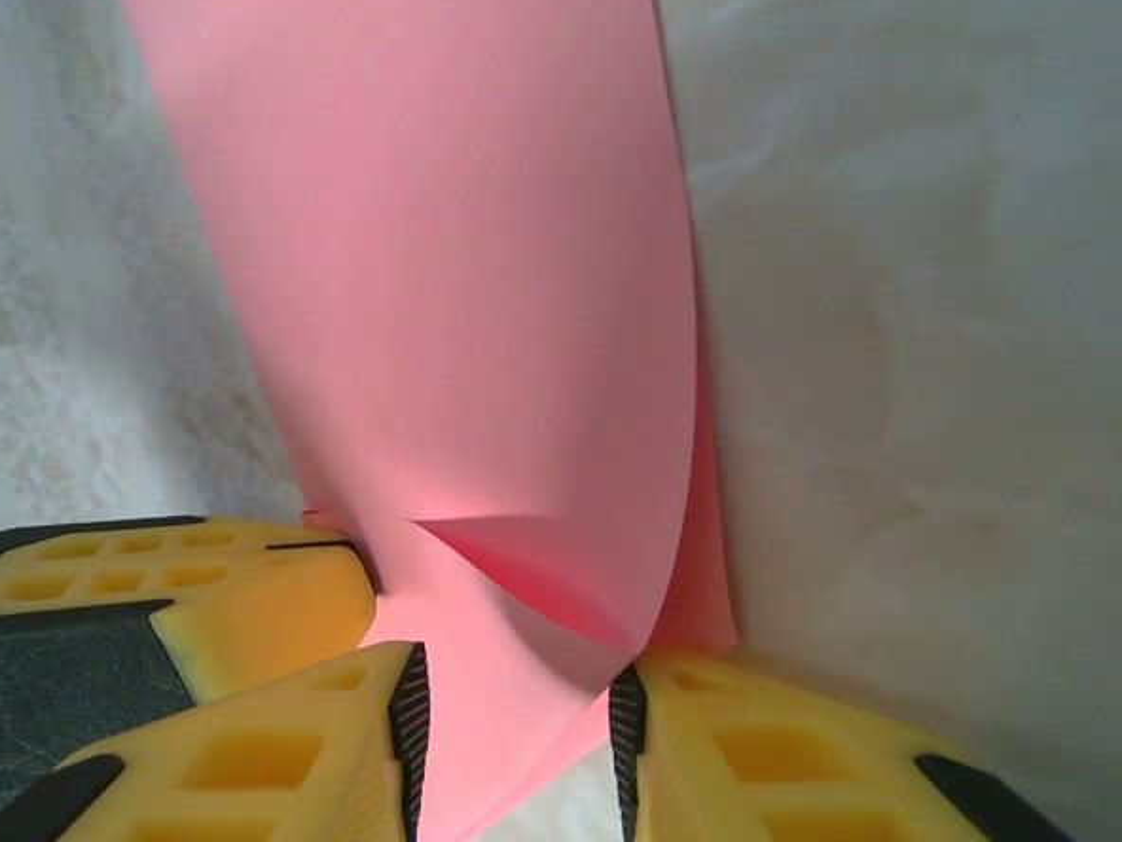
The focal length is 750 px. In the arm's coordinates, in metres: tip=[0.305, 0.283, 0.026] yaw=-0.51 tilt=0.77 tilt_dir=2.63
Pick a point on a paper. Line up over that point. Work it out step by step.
Paper: at (421, 120)
Going straight down, the gripper lands at: (589, 621)
Error right in the picture ~ -0.032 m
Error up in the picture ~ 0.063 m
Picture right, in the arm's axes = (cos(yaw), sin(yaw)) = (cos(-0.51), sin(-0.51)) = (0.873, -0.488)
Picture up, in the arm's axes = (-sin(yaw), cos(yaw)) = (0.488, 0.873)
Move = error right * picture right + error up * picture up = -0.032 * (0.873, -0.488) + 0.063 * (0.488, 0.873) = (0.003, 0.071) m
Target = tip + move = (0.305, 0.283) + (0.003, 0.071) = (0.308, 0.354) m
Length of the move = sqrt(0.003**2 + 0.071**2) = 0.071 m
Lined up to begin with (within 0.02 m)? 0.071 >= 0.02, so no
